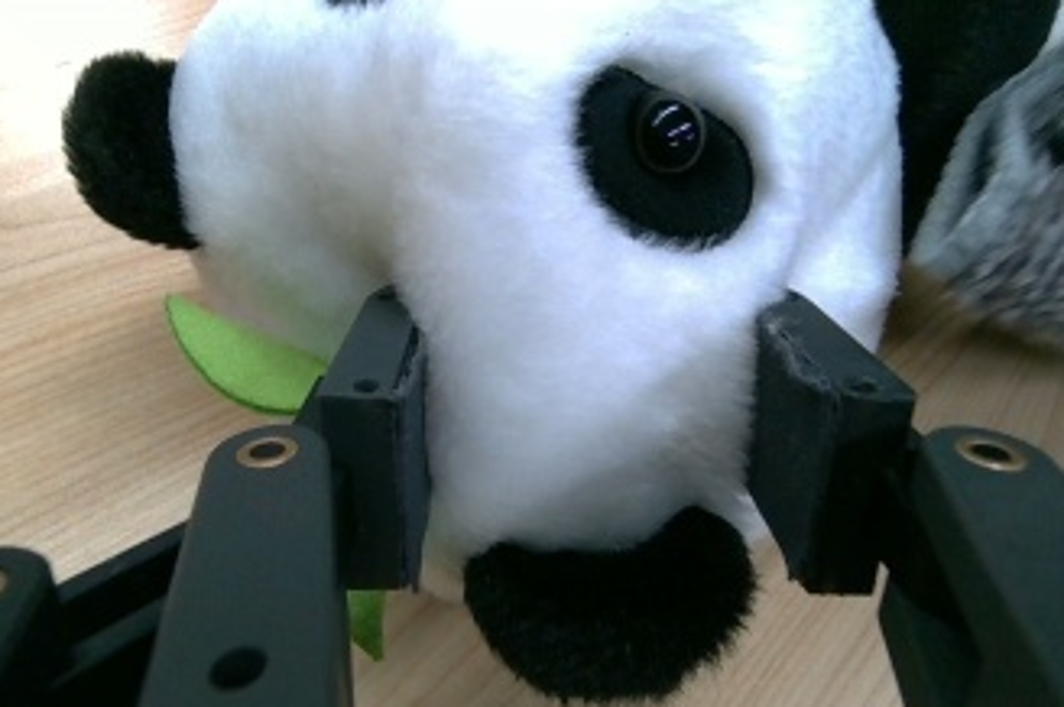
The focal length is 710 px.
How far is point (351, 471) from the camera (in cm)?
7.4
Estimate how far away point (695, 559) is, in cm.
8.5
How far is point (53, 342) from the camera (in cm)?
15.0
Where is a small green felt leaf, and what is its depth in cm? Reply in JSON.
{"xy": [254, 368], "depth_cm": 12.7}
